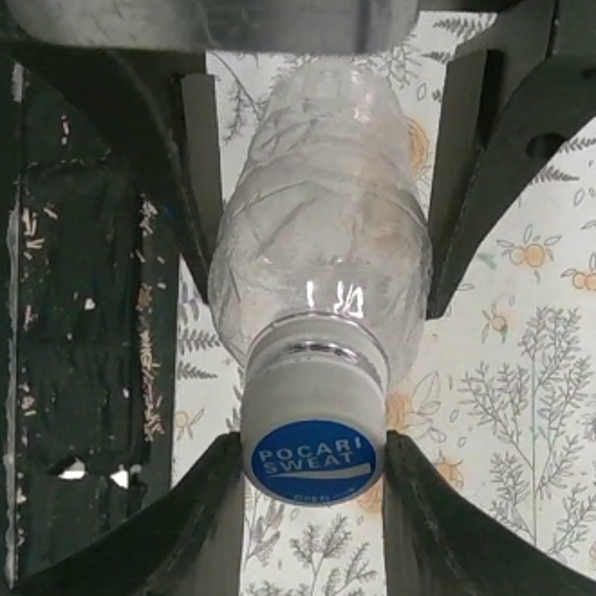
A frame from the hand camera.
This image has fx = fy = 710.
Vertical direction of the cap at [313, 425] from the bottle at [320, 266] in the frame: down
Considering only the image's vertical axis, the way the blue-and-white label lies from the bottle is down.
